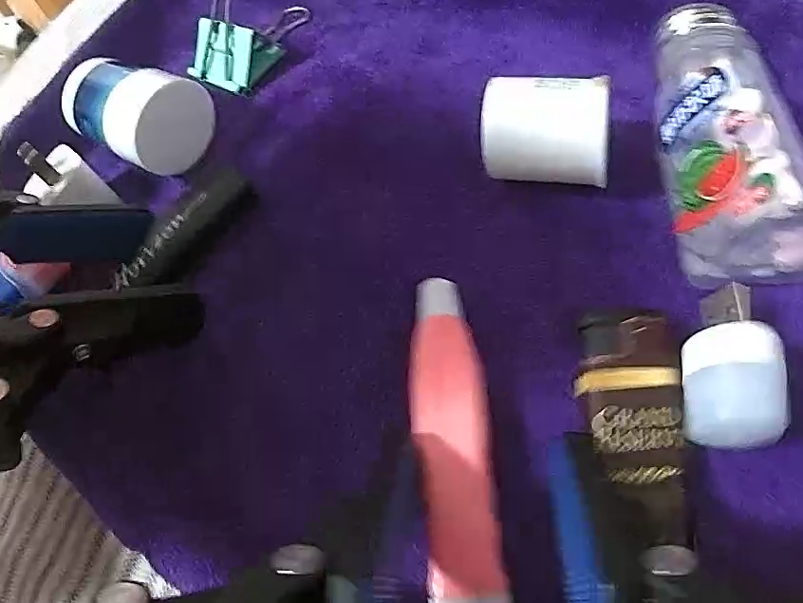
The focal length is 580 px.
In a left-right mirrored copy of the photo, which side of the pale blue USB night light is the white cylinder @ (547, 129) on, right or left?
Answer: right
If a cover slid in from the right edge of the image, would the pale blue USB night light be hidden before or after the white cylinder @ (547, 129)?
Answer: before
